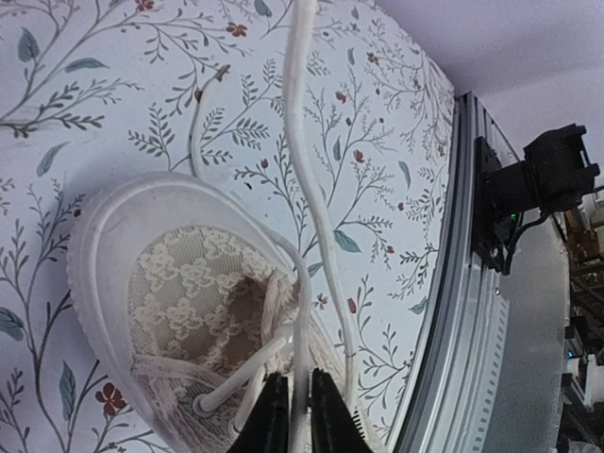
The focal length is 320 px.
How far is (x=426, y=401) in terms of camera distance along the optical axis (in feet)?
0.740

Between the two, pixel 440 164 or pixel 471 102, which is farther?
pixel 471 102

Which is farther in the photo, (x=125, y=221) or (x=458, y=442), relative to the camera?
(x=458, y=442)

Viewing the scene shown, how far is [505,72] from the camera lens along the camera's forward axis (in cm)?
41.9

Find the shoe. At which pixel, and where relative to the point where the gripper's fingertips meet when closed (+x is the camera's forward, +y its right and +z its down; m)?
(170, 283), offset (0.018, -0.048, -0.029)

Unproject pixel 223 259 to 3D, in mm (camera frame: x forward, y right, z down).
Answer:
(123, -30, 14)

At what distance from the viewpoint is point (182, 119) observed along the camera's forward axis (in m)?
0.176

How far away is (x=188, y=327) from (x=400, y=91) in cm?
31.9

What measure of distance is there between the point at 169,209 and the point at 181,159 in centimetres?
7.1

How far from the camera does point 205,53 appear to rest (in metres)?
0.197

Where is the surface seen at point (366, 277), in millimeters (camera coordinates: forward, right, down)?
(222, 48, 40)

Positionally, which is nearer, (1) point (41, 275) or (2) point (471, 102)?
(1) point (41, 275)

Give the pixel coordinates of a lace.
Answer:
(302,349)

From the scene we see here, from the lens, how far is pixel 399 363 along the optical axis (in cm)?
22.0

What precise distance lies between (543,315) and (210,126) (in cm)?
58.3

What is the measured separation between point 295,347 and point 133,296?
0.066 m

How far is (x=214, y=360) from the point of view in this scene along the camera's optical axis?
0.397ft

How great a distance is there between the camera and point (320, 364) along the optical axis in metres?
0.130

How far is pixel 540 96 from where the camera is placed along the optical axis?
1.393 feet
